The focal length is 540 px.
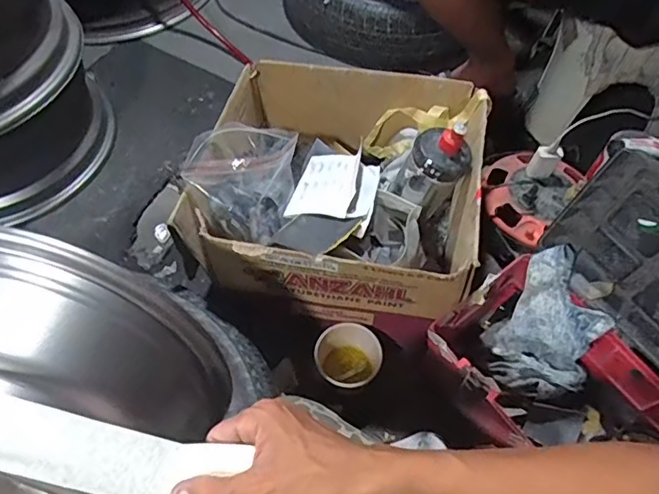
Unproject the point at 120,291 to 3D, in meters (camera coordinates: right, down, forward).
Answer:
(-0.186, 0.040, 0.477)

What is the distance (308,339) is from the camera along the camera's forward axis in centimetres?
84.8

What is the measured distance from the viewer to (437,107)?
792 millimetres

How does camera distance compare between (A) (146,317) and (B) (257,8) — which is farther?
(B) (257,8)

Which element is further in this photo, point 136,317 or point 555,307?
point 555,307

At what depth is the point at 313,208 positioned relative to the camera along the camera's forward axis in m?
0.715

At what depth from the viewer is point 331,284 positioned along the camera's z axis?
0.717 m

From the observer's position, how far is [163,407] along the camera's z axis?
49.8cm

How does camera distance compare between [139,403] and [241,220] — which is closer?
[139,403]

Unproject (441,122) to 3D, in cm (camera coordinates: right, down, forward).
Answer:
(16.8, -18.6, 80.3)

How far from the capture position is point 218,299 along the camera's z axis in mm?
824

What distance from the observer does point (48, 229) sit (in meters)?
0.938

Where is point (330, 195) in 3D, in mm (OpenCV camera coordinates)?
(1, -70, 739)

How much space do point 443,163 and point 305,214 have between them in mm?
194

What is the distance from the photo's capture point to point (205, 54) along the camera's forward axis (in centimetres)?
115.7

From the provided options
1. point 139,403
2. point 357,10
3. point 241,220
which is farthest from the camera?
point 357,10

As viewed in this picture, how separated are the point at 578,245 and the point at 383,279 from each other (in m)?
0.276

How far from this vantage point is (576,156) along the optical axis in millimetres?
1104

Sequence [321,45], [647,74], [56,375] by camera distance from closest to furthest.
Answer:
[56,375], [647,74], [321,45]

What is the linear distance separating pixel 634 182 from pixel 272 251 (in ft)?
1.422

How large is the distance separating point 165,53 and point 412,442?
0.938 metres

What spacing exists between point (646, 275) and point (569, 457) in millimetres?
385

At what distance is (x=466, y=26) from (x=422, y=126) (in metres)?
0.204
